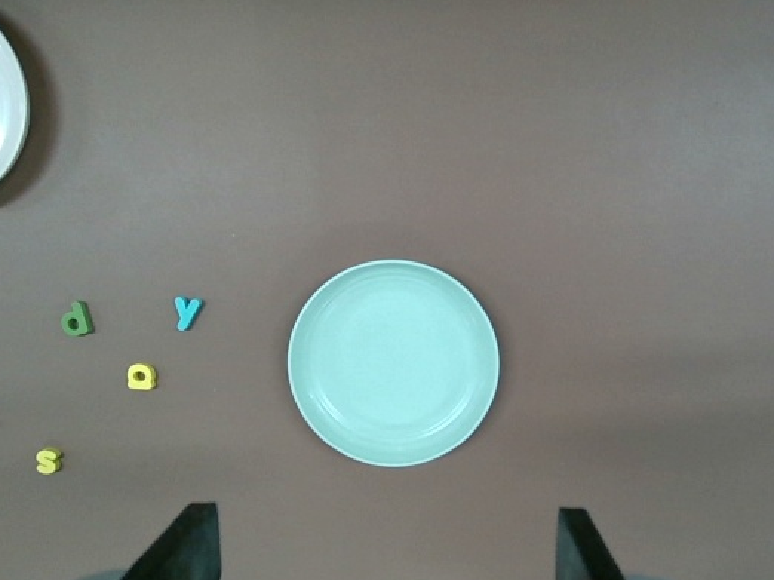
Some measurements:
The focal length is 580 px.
Please estimate the fingertips' distance from the green plate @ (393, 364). Roughly is fine.
40 cm, roughly.
